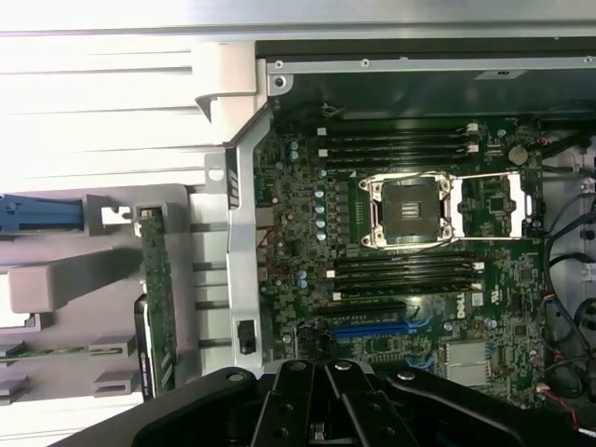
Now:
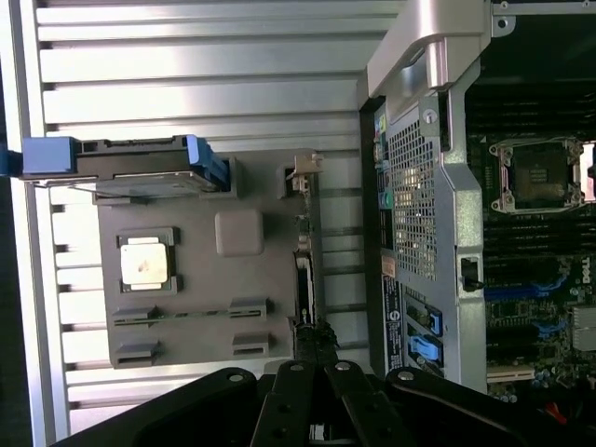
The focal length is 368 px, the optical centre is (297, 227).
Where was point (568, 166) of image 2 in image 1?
[440, 201]
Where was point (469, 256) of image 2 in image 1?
[246, 318]
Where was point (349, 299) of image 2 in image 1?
[223, 333]
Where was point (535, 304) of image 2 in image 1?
[409, 340]
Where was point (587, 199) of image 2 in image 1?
[457, 235]
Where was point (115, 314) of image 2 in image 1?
out of view
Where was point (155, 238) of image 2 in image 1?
hidden
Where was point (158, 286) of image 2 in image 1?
[22, 323]
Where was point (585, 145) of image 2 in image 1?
[455, 181]
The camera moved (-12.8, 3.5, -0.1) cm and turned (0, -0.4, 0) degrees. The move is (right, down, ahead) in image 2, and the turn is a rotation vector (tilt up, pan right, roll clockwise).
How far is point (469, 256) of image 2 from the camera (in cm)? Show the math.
Match in image 1: (246, 318)
Lens distortion: small
Without the rotation = (246, 318) rotated by (0, 0.4, 0) degrees = (249, 318)
Disparity in x = 249 − 469 = -220 px
Pixels from centre = 249 − 297 = -48 px
Depth = (focal length × move right − pixels from centre × move ahead) ÷ disparity = (368 × (-12.8) − (-48) × (-0.1)) ÷ (-220) = (-4710.4 − 4.8) ÷ (-220) = -4715.2 ÷ (-220) = 21.4 cm
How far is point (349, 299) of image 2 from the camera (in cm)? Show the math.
Match in image 1: (223, 333)
Lens distortion: small
Without the rotation = (223, 333) rotated by (0, 0.4, 0) degrees = (226, 333)
Disparity in x = 226 − 349 = -123 px
Pixels from centre = 226 − 297 = -71 px
Depth = (focal length × move right − pixels from centre × move ahead) ÷ disparity = (368 × (-12.8) − (-71) × (-0.1)) ÷ (-123) = (-4710.4 − 7.1) ÷ (-123) = -4717.5 ÷ (-123) = 38.4 cm
